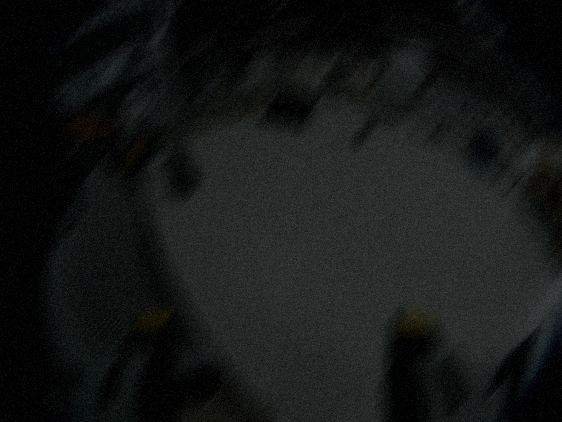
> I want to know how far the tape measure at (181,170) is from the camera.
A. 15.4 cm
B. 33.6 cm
B. 33.6 cm
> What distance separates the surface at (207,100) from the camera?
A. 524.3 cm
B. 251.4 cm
B. 251.4 cm
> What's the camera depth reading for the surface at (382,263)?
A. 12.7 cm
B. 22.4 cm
B. 22.4 cm
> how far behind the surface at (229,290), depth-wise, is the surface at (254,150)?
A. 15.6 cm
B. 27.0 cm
B. 27.0 cm
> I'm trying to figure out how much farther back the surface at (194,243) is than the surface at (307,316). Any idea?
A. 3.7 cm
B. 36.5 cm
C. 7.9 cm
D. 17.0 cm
C. 7.9 cm
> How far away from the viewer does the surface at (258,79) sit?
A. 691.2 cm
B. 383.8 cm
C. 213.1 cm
B. 383.8 cm
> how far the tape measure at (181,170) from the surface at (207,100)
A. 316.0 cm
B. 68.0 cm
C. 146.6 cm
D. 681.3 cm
A. 316.0 cm
